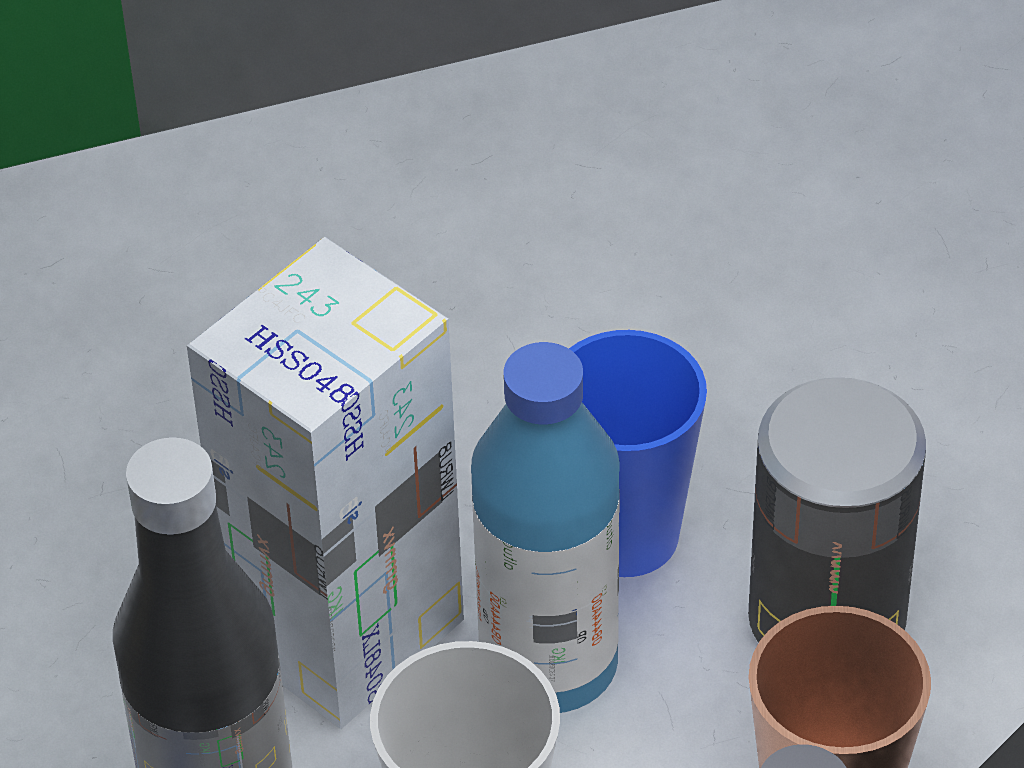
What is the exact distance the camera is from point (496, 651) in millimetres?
1305

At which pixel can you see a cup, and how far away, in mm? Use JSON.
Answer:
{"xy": [642, 409], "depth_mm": 1420}

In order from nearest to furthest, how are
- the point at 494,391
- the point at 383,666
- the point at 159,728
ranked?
the point at 159,728
the point at 383,666
the point at 494,391

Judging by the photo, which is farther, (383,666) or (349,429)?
(383,666)

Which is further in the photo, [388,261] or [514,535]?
[388,261]

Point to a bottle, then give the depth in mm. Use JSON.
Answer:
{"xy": [194, 628], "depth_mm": 1212}

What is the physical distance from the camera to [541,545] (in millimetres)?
1301

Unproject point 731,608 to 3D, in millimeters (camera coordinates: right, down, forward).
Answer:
(93, 95, 1419)

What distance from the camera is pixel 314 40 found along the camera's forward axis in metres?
2.842

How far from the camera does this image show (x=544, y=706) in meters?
1.298

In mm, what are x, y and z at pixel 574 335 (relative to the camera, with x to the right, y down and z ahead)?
(28, -22, 1522)

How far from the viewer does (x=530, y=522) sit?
129.1 centimetres

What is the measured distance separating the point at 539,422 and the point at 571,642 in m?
0.123

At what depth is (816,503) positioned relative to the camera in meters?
1.305

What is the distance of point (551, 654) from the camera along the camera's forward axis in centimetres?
135.4

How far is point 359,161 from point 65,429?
0.206m

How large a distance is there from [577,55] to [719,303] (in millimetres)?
176

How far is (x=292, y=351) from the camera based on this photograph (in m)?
1.264

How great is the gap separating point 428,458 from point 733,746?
0.179m
